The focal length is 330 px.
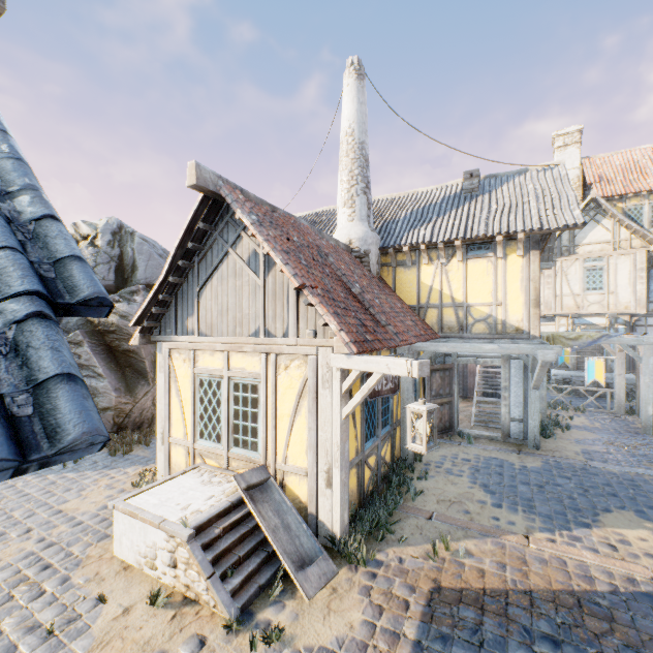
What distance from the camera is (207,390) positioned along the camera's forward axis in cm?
620

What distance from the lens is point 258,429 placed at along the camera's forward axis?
560cm

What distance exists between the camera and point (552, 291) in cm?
1779

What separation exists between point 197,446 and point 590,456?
951 centimetres

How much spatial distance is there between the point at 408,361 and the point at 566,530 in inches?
172

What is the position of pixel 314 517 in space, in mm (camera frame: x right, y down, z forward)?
(-181, 2906, 5035)

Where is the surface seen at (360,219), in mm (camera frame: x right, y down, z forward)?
(1072, -3414, 10553)

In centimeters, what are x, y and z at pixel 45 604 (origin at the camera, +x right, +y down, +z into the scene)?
(-333, 331, 393)

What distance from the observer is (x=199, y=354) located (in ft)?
20.6

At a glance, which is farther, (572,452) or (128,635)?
(572,452)

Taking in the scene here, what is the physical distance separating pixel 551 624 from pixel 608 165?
22703 millimetres

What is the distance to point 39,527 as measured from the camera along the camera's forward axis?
5.45 meters

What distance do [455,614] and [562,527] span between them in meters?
2.92

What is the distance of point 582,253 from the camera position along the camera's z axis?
17.3m

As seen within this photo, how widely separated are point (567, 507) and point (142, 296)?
1221 centimetres

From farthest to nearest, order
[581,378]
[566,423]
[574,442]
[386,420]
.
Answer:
[581,378], [566,423], [574,442], [386,420]

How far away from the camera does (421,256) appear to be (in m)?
10.6

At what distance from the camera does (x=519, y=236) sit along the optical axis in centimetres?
888

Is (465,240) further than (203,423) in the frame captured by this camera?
Yes

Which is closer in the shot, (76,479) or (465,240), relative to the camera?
(76,479)

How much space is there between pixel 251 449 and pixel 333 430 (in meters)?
1.68

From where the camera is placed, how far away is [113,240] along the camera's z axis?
11336 mm

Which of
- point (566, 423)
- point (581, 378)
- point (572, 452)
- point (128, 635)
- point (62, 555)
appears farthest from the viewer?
point (581, 378)
